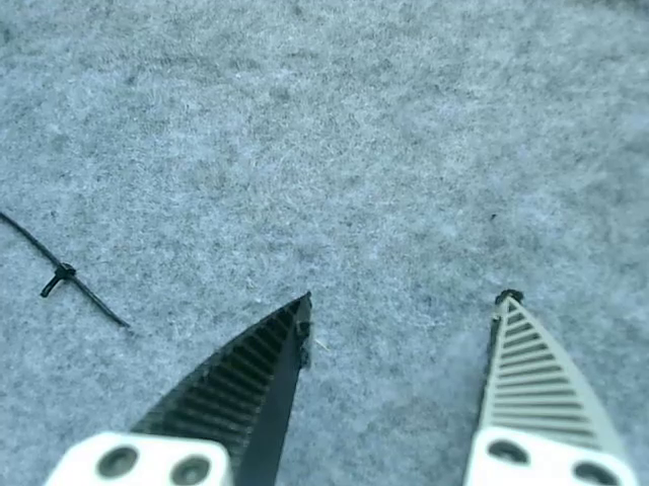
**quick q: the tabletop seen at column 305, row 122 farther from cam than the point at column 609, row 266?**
yes

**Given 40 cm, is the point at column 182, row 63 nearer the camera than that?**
yes

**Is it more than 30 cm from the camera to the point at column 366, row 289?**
no

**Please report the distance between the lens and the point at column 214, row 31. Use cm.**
17.3 cm

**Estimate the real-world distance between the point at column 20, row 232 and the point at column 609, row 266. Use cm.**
20.0 cm

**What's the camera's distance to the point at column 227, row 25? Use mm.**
173 mm

